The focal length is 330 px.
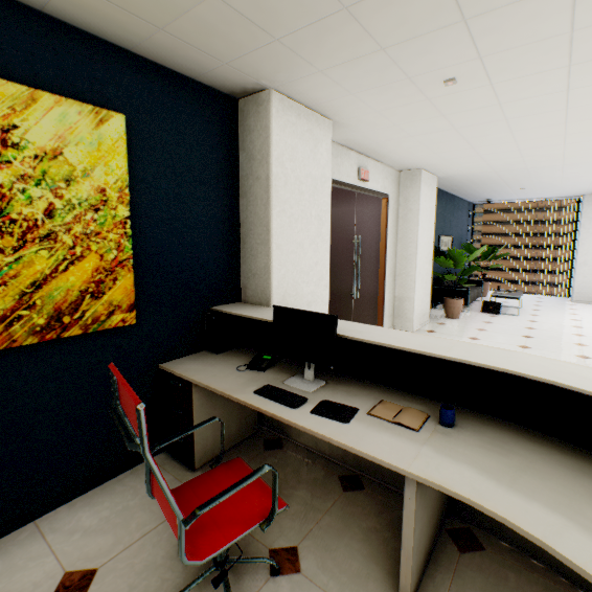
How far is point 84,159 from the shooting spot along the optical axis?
2076 mm

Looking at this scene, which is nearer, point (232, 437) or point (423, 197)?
point (232, 437)

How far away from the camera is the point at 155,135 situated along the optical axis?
2.45 meters

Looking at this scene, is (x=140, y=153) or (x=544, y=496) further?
(x=140, y=153)

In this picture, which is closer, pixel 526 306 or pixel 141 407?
pixel 141 407

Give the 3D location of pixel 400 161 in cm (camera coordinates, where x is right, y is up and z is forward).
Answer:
(170, 221, 534)

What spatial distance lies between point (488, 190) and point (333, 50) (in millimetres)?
7896

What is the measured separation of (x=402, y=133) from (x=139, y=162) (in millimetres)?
3007

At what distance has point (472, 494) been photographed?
136 centimetres

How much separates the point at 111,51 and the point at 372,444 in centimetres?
287

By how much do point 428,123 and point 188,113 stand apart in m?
2.53

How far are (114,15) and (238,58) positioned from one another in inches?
30.5

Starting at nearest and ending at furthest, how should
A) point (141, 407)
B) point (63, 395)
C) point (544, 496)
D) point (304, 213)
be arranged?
point (141, 407), point (544, 496), point (63, 395), point (304, 213)

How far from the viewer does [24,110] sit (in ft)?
5.98

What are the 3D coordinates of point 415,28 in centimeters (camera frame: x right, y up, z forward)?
(72, 161, 193)

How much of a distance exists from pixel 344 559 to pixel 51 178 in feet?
8.97

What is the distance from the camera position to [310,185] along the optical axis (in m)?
3.34

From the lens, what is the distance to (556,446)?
167 centimetres

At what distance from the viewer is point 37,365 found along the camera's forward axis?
2068mm

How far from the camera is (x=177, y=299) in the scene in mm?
2765

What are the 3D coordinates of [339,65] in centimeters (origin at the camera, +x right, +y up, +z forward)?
(32, 169, 237)

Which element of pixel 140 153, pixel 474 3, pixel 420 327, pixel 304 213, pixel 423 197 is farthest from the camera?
pixel 420 327

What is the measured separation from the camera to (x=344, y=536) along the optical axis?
2.04 metres
